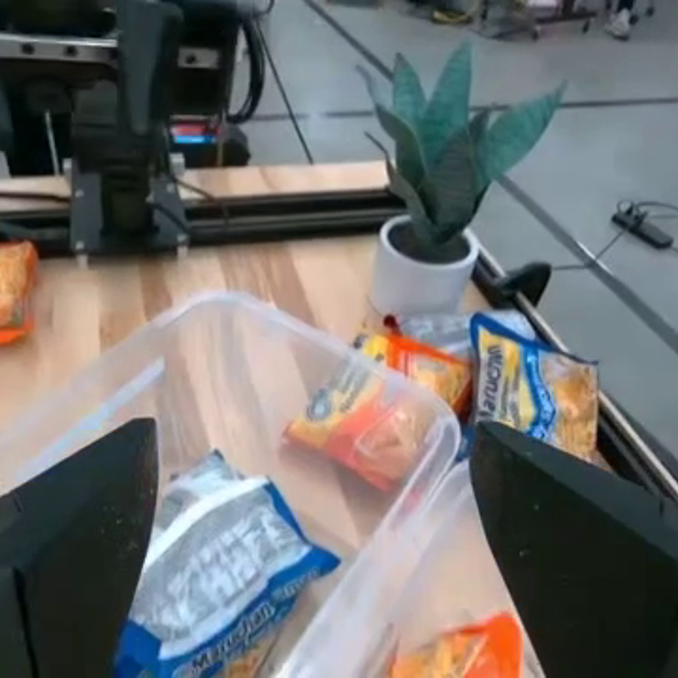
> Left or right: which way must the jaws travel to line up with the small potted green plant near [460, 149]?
Easy: right.
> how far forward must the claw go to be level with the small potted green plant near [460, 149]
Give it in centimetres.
41.7 centimeters along the approach axis.
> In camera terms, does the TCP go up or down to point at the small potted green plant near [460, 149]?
Up from the camera's view.
